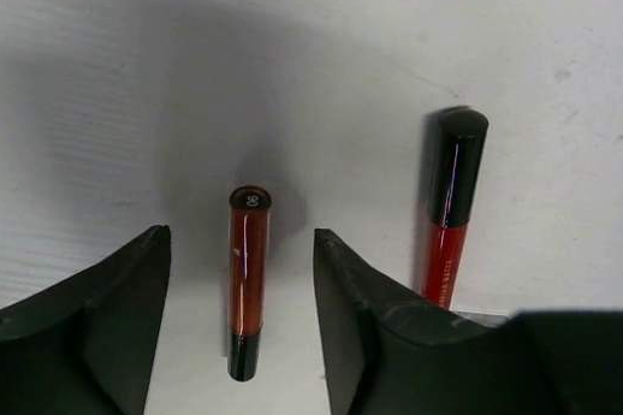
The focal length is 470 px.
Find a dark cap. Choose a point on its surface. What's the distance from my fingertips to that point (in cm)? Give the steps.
Where the fingertips would meet: pixel (239, 238), depth ≈ 14.9 cm
Dark cap: pixel (462, 126), depth ≈ 13.1 cm
Ahead = object depth - fingertip depth = 13.1 - 14.9 = -1.8 cm
Right of the fingertips ≈ 6.3 cm
Down from the fingertips ≈ -3.3 cm
Straight-line distance = sqrt(ahead^2 + right^2 + down^2) = sqrt((-1.8)^2 + 6.3^2 + (-3.3)^2) = 7.3 cm
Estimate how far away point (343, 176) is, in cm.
14.9
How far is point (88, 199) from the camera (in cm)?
14.3
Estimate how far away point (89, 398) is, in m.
0.079
